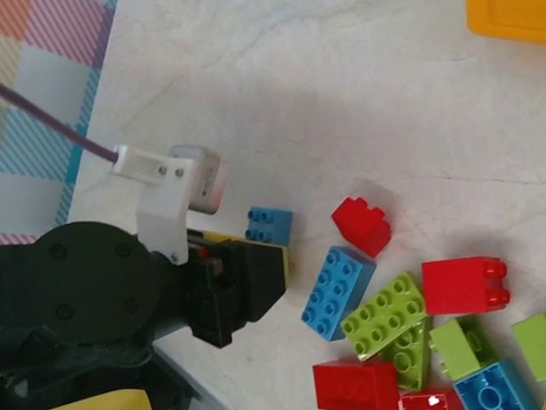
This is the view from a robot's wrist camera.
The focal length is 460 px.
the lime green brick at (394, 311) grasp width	0.029 meters
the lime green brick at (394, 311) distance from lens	0.299 meters
